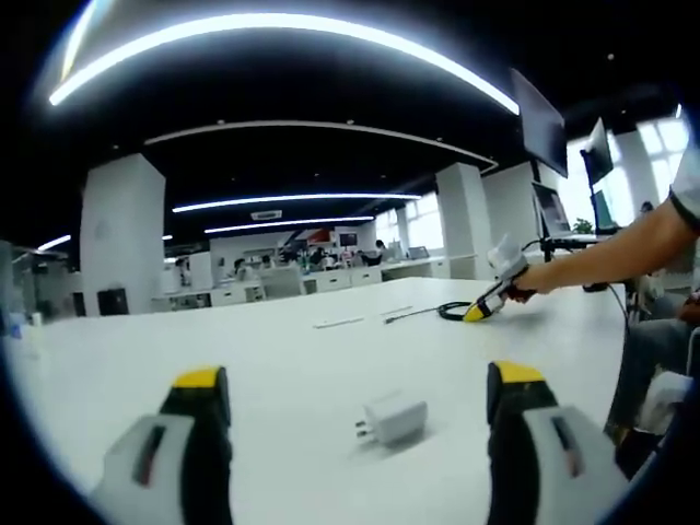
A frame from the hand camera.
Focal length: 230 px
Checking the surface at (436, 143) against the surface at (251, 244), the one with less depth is the surface at (436, 143).
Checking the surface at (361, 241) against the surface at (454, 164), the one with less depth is the surface at (454, 164).
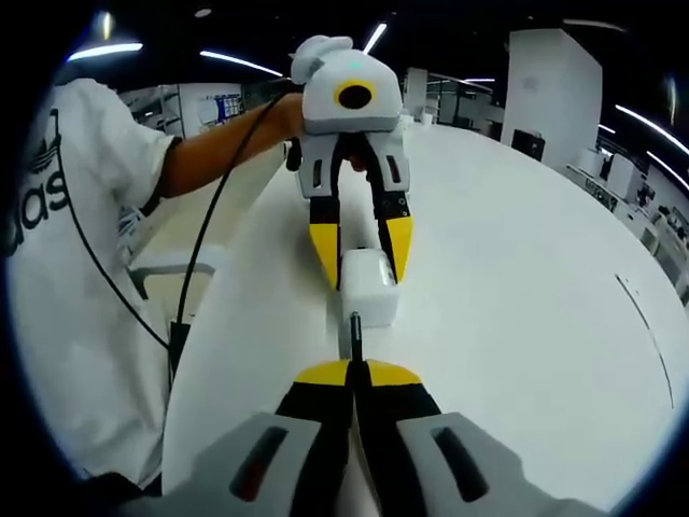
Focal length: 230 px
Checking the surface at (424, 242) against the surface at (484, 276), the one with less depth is the surface at (484, 276).
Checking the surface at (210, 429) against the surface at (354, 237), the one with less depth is the surface at (210, 429).
